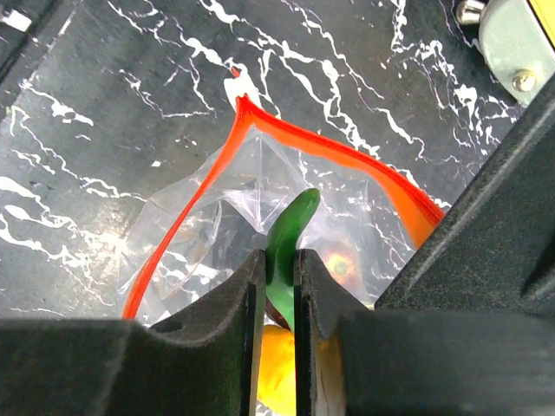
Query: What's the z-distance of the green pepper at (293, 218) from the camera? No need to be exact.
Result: 14cm
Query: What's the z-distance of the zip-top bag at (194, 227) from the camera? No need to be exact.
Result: 33cm
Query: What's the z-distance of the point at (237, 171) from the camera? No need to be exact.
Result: 33cm
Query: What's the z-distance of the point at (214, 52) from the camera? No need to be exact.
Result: 30cm
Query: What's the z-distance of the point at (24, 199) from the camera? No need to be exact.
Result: 27cm
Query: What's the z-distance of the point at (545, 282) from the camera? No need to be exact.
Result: 7cm
